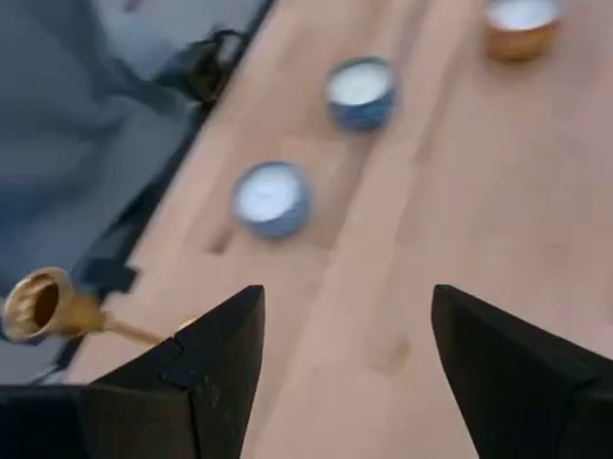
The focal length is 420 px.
How much jaw opening does the white tealight at (359, 84) require?
A) 5.6cm B) 9.1cm
-> A
